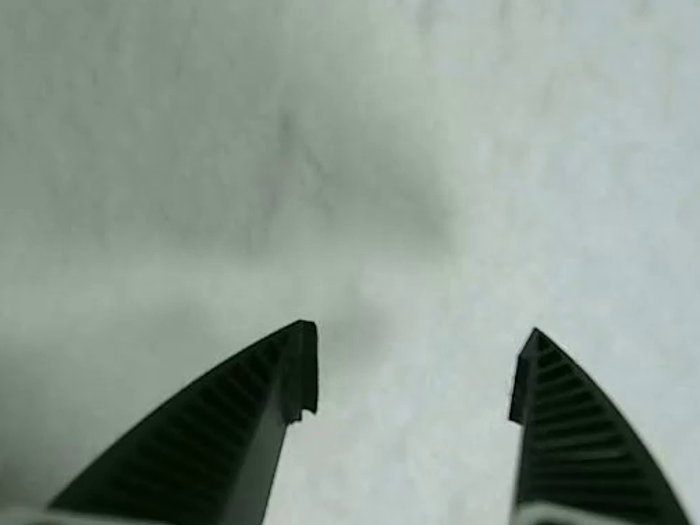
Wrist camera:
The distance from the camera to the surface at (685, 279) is 6.5 in.
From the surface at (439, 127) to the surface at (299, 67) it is 1.4 in.
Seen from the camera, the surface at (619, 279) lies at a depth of 6.4 in.
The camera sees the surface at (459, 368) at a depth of 6.3 in.
